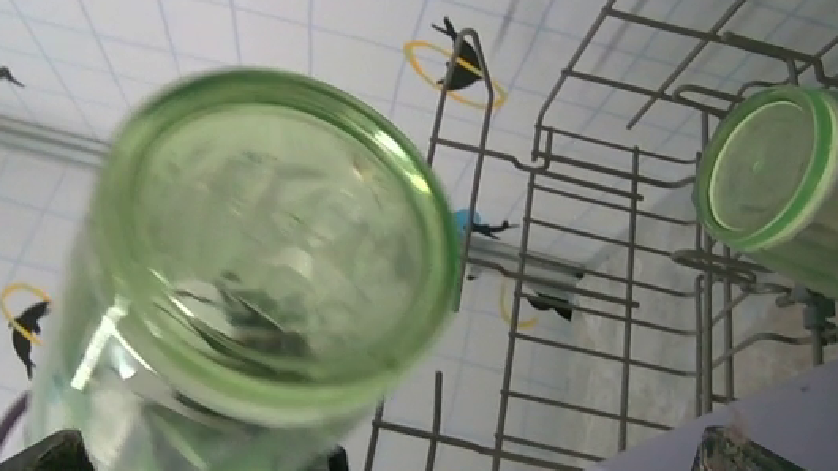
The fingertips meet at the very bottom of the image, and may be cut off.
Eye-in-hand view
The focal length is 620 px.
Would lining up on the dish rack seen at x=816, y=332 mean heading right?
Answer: yes
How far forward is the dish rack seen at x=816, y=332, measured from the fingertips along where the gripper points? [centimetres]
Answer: ~19.5 cm
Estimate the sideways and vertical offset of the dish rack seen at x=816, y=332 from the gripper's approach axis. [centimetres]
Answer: 22.2 cm to the right and 10.9 cm down
